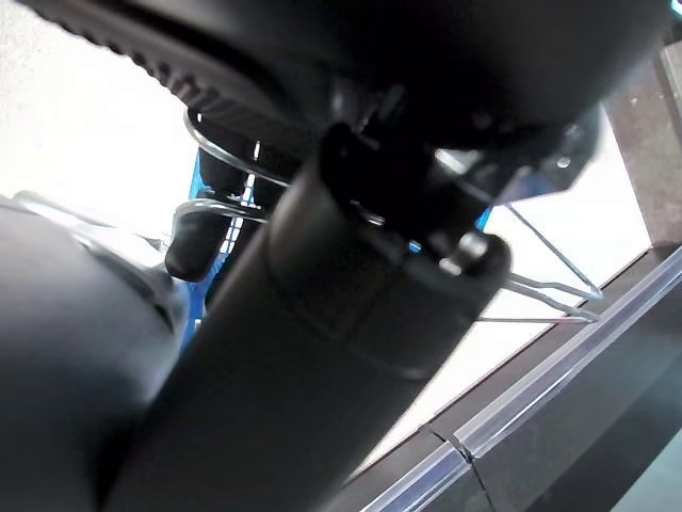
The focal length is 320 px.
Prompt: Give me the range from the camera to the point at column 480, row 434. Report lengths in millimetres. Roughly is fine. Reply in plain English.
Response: Close to 526 millimeters.

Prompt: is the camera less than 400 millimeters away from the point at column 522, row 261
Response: no

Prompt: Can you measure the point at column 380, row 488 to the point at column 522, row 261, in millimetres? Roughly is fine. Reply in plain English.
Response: Looks like 512 millimeters.

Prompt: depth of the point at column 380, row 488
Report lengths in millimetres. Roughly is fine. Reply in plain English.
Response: I'd estimate 522 millimeters.

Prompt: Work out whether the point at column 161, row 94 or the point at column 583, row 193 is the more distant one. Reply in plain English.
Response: The point at column 583, row 193 is the more distant one.

